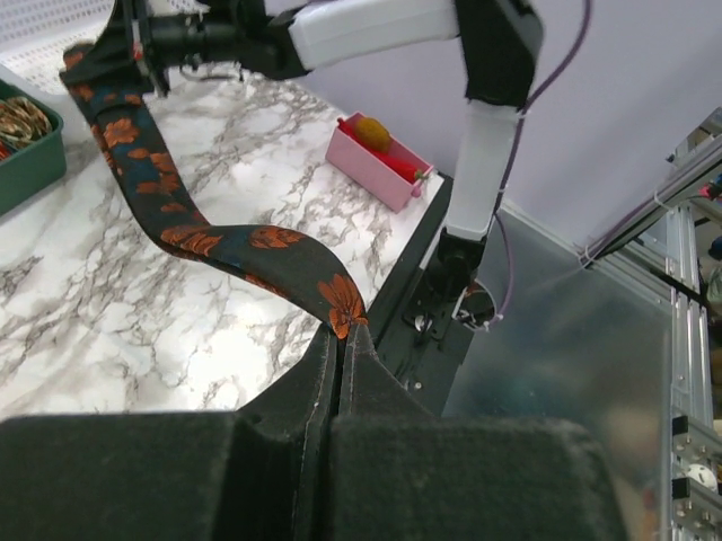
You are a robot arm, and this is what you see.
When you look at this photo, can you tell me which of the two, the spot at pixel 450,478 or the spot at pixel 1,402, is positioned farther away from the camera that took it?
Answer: The spot at pixel 1,402
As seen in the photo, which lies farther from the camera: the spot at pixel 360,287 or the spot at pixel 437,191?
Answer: The spot at pixel 437,191
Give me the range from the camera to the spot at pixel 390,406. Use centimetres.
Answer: 7.9 cm
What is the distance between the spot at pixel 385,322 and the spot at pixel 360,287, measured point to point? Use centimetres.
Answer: 6.5 cm
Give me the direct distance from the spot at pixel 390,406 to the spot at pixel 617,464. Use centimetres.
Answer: 74.5 cm
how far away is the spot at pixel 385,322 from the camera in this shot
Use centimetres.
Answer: 65.8 cm
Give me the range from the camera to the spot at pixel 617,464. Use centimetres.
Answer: 66.3 cm
